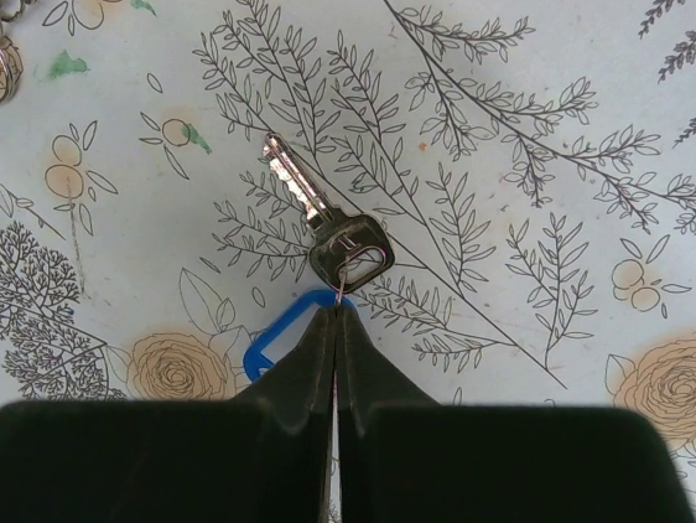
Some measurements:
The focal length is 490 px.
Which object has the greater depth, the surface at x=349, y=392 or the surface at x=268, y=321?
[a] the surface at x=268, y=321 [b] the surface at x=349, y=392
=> a
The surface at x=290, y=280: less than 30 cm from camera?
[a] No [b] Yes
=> b
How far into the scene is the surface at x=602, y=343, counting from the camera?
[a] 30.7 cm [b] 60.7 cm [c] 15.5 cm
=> c
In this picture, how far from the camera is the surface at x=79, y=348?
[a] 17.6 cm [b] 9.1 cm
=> a
